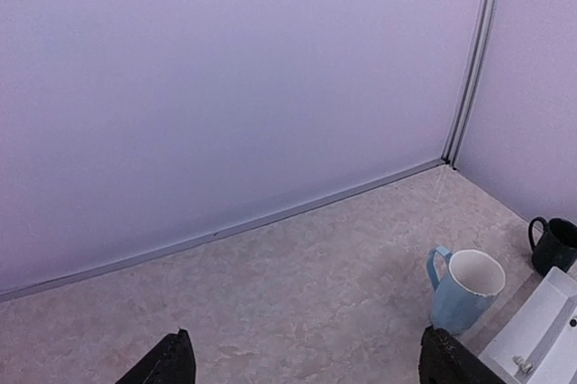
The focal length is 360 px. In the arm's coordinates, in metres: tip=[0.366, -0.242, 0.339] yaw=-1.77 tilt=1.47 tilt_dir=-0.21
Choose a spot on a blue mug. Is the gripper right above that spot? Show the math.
Blue mug: pixel (455, 290)
Spot straight below the gripper: below the image
Error right in the image ≈ 0.209 m
Error up in the image ≈ 0.208 m
Image right, in the arm's axes = (cos(yaw), sin(yaw)) = (cos(-1.77), sin(-1.77)) = (-0.198, -0.980)
Image up, in the arm's axes = (-sin(yaw), cos(yaw)) = (0.980, -0.198)
Move = error right · image right + error up · image up = 0.209 · (-0.198, -0.980) + 0.208 · (0.980, -0.198) = (0.162, -0.246) m
Target = tip + move = (0.366, -0.242) + (0.162, -0.246) = (0.528, -0.488) m
Distance to move = √(0.162² + (-0.246)²) = 0.295 m
Lined up (within 0.02 m)? 0.295 ≥ 0.02, so no
